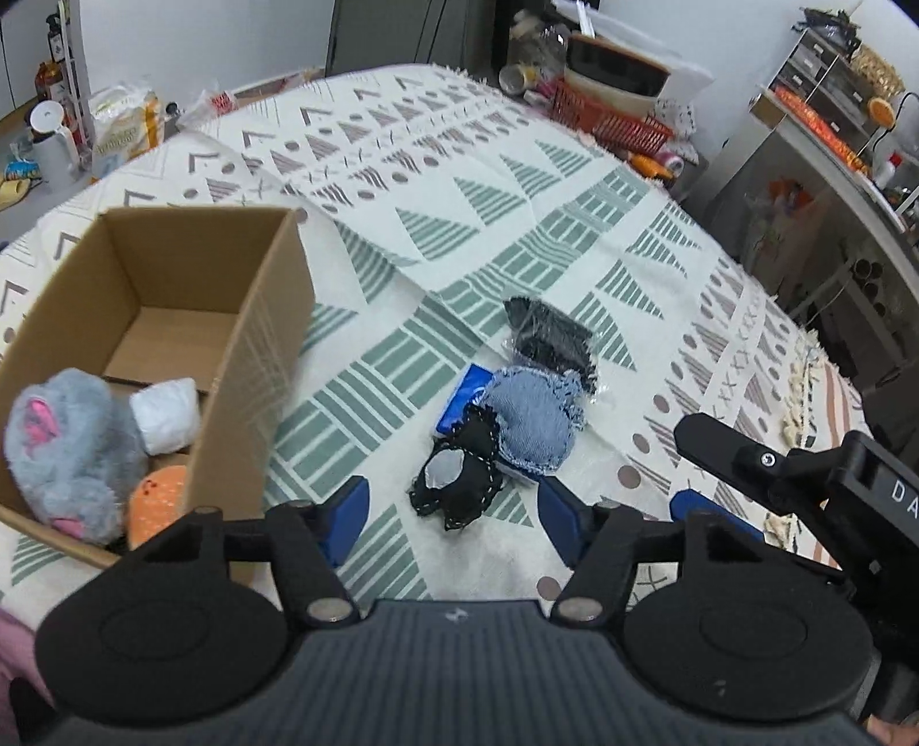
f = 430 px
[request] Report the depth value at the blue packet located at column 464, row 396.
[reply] 25.1 centimetres
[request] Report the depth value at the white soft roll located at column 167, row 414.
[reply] 19.8 centimetres
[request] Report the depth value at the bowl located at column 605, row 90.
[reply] 46.1 centimetres
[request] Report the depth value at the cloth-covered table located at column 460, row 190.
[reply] 39.2 centimetres
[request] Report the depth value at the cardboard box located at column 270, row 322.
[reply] 19.4 centimetres
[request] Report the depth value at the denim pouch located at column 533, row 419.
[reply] 23.2 centimetres
